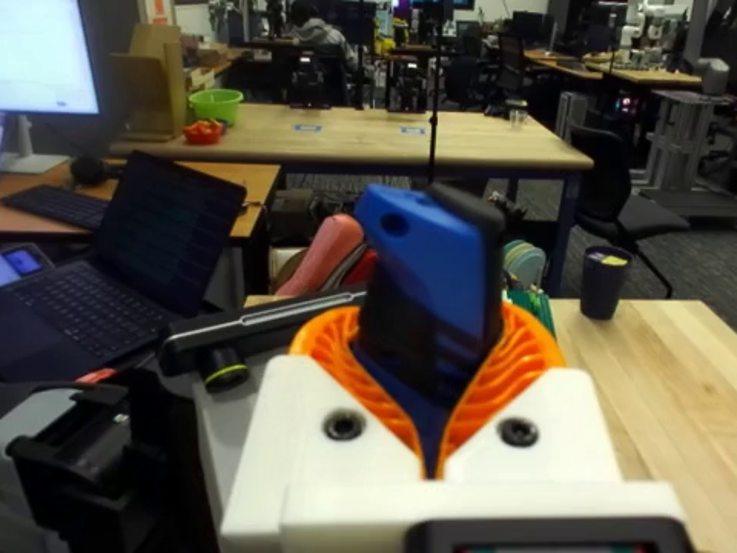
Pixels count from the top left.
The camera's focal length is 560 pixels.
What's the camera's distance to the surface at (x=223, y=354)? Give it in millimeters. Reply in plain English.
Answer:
Measured from the camera, the surface at (x=223, y=354) is 225 mm away.
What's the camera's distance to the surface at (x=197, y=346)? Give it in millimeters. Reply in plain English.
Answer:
Measured from the camera, the surface at (x=197, y=346) is 227 mm away.
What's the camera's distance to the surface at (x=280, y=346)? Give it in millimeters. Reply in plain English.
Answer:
Measured from the camera, the surface at (x=280, y=346) is 235 mm away.
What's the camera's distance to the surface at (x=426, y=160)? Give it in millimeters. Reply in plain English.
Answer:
Measured from the camera, the surface at (x=426, y=160) is 1962 mm away.
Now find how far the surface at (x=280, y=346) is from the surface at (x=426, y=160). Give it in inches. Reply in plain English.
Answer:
The segment joining the surface at (x=426, y=160) and the surface at (x=280, y=346) has a length of 70.8 in.
